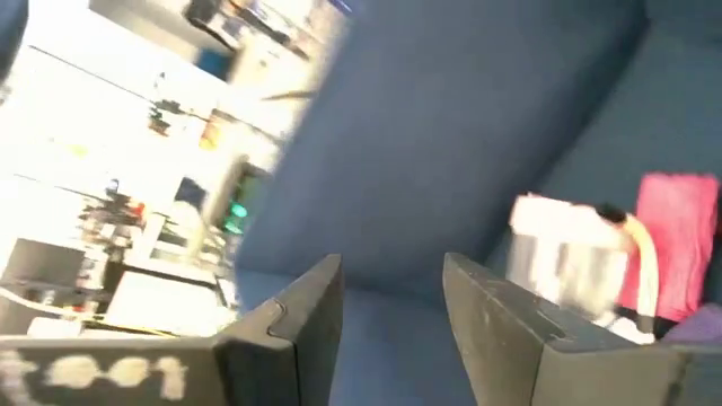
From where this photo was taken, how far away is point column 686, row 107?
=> Estimated at 0.299 metres.
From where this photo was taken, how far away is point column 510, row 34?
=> Estimated at 0.326 metres.
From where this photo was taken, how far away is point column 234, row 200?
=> Estimated at 2.647 metres.
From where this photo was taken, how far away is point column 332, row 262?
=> Estimated at 0.098 metres.
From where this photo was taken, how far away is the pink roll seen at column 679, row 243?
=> Estimated at 0.260 metres.
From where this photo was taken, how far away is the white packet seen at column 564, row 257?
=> Estimated at 0.285 metres.
